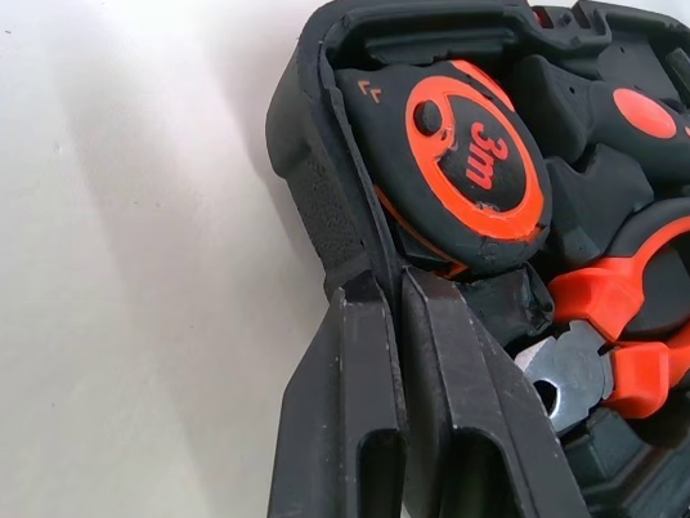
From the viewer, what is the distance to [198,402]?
0.104 meters

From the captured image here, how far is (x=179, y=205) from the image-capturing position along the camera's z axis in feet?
0.373

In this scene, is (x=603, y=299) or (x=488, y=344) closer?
(x=488, y=344)

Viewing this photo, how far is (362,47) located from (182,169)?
51 mm

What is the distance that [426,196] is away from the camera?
0.108 m

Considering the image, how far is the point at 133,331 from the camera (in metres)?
0.103

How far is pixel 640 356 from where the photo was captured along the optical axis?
0.437ft

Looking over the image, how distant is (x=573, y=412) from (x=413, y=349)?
0.066m

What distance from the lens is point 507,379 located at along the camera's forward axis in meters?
0.067

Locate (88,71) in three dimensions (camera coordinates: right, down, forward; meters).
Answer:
(-0.058, -0.043, 0.115)

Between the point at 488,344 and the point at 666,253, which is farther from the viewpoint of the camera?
the point at 666,253

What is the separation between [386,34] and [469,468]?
0.103 meters

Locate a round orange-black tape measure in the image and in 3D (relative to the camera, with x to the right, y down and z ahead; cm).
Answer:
[473, 155], at (3.0, -2.5, 12.0)

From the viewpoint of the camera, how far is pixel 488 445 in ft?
0.196

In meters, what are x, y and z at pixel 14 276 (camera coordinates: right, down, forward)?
(-0.063, 0.003, 0.097)

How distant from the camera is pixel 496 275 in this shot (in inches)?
4.73

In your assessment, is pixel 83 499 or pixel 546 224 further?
pixel 546 224

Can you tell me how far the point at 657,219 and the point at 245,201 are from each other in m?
0.127
